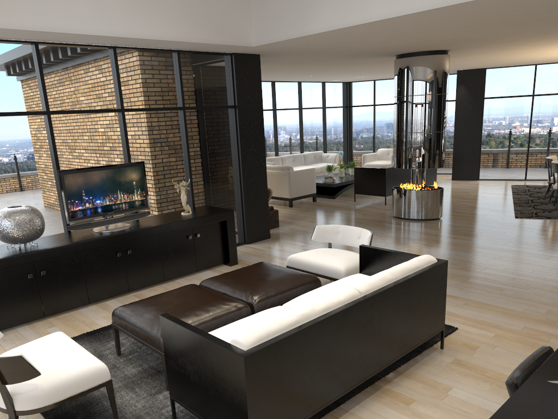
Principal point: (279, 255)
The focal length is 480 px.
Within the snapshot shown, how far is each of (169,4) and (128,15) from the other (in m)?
0.54

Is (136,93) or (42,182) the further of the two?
(136,93)

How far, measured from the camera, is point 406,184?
27.8 feet

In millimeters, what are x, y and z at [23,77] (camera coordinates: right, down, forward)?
(-2660, -1853, 5002)

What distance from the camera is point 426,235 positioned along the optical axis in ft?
24.1

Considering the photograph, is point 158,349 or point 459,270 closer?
point 158,349

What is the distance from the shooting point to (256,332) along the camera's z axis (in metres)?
2.52

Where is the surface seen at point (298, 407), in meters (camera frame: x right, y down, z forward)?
(0.11, 0.86, 2.72)

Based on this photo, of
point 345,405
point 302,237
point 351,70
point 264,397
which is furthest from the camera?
point 351,70

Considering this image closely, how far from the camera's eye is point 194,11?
18.1 ft

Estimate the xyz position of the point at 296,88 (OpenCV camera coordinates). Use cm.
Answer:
(48, -453, 1307)

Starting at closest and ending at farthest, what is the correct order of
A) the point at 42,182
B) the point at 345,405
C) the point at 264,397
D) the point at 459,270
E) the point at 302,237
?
the point at 264,397
the point at 345,405
the point at 42,182
the point at 459,270
the point at 302,237

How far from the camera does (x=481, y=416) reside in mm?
3020

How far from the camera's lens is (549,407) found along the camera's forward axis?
51.9 inches

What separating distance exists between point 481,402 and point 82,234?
4234 millimetres

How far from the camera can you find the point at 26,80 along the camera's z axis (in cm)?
503

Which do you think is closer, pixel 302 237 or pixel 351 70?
pixel 302 237

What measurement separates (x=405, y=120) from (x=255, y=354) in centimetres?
664

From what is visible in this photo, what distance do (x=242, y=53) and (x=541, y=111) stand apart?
27.6 feet

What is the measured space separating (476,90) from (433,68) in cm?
507

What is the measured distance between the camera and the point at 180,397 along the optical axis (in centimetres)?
297

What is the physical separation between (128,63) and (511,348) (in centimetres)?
512

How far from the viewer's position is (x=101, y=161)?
571 centimetres
